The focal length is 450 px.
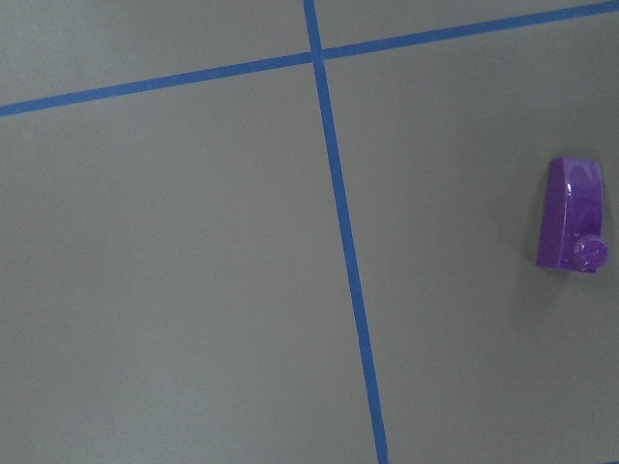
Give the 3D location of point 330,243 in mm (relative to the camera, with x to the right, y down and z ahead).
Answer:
(18, 7, 398)

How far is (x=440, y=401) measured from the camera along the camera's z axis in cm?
39.1

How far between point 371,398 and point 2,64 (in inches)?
17.77

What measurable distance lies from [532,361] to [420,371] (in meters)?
0.097

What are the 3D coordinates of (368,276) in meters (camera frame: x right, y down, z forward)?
(0.052, 0.037, 0.396)

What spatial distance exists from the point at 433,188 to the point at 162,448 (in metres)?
0.331

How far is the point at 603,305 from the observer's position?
0.391m

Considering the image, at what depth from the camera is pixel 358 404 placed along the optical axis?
0.393m

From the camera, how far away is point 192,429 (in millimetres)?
396

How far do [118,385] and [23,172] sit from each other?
210 millimetres

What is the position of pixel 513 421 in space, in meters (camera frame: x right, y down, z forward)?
(0.176, 0.162, 0.389)

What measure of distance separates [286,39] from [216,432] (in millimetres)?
355

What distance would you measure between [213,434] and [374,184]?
0.862ft

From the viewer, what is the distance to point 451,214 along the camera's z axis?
15.59 inches

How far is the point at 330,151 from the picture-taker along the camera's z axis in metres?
0.400

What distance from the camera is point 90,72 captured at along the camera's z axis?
40.8 cm

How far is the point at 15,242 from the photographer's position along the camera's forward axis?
40.5cm

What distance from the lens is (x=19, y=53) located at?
1.346ft
